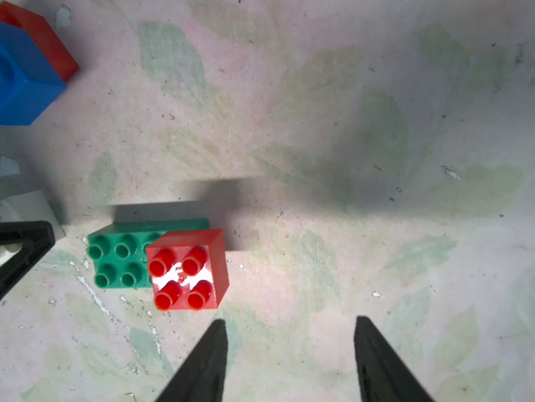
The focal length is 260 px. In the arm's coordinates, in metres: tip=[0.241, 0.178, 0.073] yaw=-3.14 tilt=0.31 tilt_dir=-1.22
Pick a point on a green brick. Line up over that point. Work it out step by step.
Green brick: at (118, 244)
Spot straight below the gripper: (297, 251)
Offset right in the image ≈ -0.096 m
Offset up in the image ≈ 0.010 m
Image right, in the arm's axes = (cos(yaw), sin(yaw)) = (cos(-3.14), sin(-3.14)) = (-1.000, -0.002)
Image up, in the arm's axes = (-sin(yaw), cos(yaw)) = (0.002, -1.000)
Move = offset right × image right + offset up × image up = -0.096 × (-1.000, -0.002) + 0.010 × (0.002, -1.000) = (0.096, -0.010) m
Target = tip + move = (0.241, 0.178) + (0.096, -0.010) = (0.337, 0.168) m
Distance to move = √(0.096² + (-0.010)²) = 0.097 m
Lined up before the move (within 0.02 m)? 0.097 ≥ 0.02, so no
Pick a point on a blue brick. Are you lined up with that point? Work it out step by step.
Blue brick: at (6, 82)
Spot straight below the gripper: (297, 251)
Offset right in the image ≈ -0.125 m
Offset up in the image ≈ 0.085 m
Image right, in the arm's axes = (cos(yaw), sin(yaw)) = (cos(-3.14), sin(-3.14)) = (-1.000, -0.002)
Image up, in the arm's axes = (-sin(yaw), cos(yaw)) = (0.002, -1.000)
Move = offset right × image right + offset up × image up = -0.125 × (-1.000, -0.002) + 0.085 × (0.002, -1.000) = (0.125, -0.085) m
Target = tip + move = (0.241, 0.178) + (0.125, -0.085) = (0.366, 0.093) m
Distance to move = √(0.125² + (-0.085)²) = 0.151 m
Lined up (within 0.02 m)? 0.151 ≥ 0.02, so no
